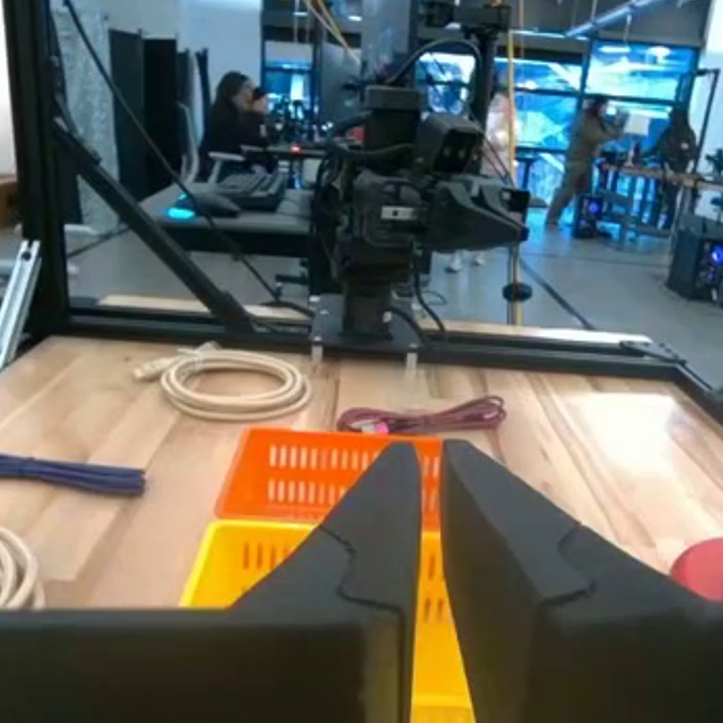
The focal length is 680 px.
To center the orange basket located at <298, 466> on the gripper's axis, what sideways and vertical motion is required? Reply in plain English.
Move 6.0 cm to the left and 18.0 cm down.

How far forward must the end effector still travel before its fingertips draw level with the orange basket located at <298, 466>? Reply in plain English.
That'd be 31.3 cm.

